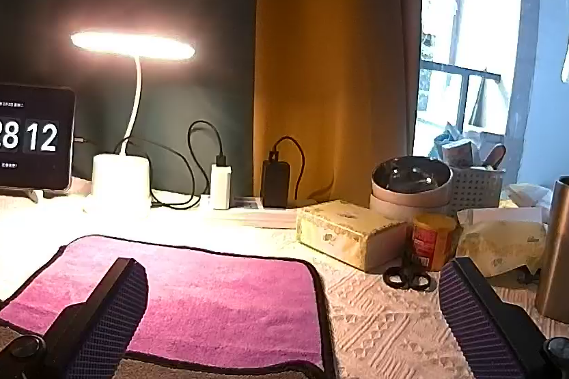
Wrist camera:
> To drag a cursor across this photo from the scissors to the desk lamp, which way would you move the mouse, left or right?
Left.
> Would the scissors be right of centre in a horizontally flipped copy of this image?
No.
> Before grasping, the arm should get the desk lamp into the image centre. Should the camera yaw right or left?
Left.
